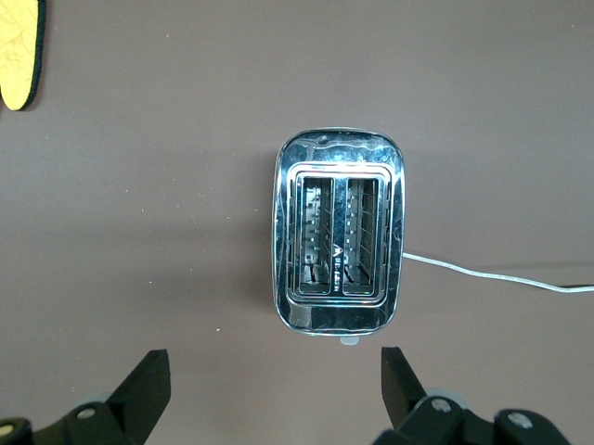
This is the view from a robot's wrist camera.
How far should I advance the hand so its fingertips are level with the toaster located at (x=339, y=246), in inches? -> 10.3 in
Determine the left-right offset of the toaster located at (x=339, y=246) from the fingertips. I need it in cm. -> 6.0 cm right
